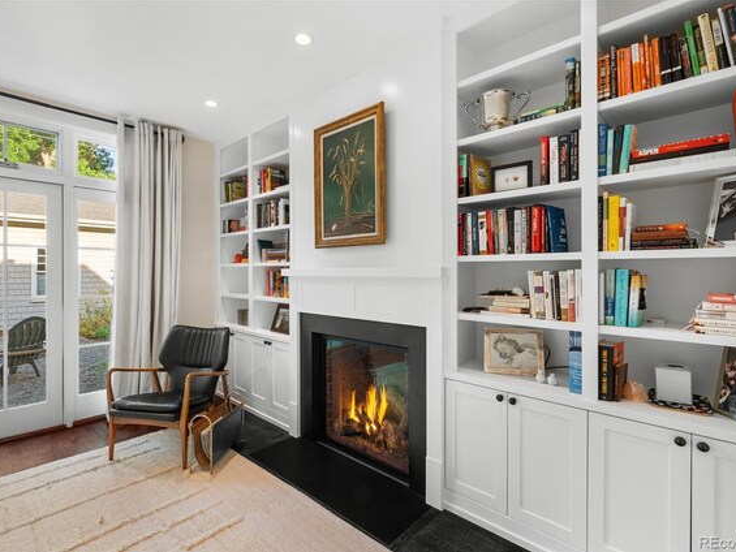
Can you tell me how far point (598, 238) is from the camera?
174 centimetres

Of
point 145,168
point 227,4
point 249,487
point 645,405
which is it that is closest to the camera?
point 645,405

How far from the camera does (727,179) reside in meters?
1.55

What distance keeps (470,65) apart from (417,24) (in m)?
0.39

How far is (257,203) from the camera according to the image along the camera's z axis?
375 centimetres

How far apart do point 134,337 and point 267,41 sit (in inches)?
108

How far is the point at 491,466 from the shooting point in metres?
2.03

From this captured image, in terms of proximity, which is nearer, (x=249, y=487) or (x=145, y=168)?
(x=249, y=487)

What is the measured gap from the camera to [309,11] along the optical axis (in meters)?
2.06

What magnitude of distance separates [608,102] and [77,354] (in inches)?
167

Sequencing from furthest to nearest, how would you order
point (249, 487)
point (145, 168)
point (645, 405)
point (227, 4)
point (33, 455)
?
point (145, 168)
point (33, 455)
point (249, 487)
point (227, 4)
point (645, 405)

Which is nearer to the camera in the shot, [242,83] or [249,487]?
[249,487]

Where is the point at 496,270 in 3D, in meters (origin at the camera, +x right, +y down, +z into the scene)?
(0.78, -0.04, 2.35)

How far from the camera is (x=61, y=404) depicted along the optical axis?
10.9ft

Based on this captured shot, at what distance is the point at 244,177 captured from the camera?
4.13m

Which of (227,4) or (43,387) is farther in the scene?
(43,387)

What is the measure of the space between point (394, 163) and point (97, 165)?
2.88 meters

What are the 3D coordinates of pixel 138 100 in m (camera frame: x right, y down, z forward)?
(-1.86, -1.42, 3.16)

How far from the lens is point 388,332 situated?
8.17 ft

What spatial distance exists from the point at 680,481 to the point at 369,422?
1.80 m

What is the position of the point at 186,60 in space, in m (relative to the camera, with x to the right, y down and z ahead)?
(-1.19, -1.41, 2.54)

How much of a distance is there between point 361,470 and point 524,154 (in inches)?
88.5

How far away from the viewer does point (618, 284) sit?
1.72 metres
